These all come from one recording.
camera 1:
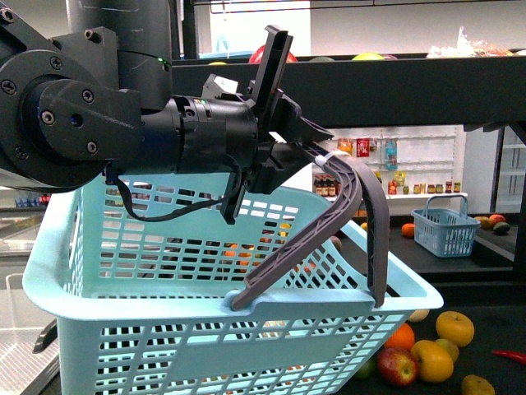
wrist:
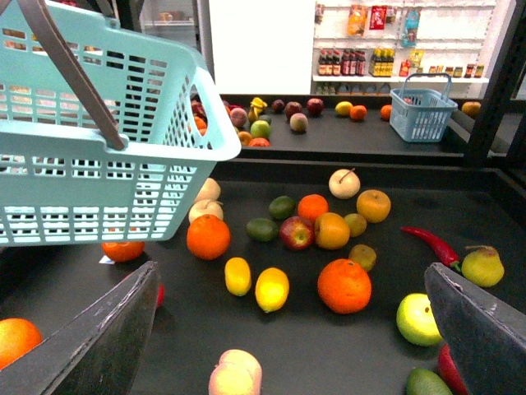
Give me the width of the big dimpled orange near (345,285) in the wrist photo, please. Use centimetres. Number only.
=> 10.2
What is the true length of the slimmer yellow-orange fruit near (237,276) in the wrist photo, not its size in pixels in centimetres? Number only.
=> 7.8
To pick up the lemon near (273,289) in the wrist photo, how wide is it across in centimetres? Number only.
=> 6.6
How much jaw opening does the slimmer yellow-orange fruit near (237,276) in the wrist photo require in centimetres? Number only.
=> 5.3
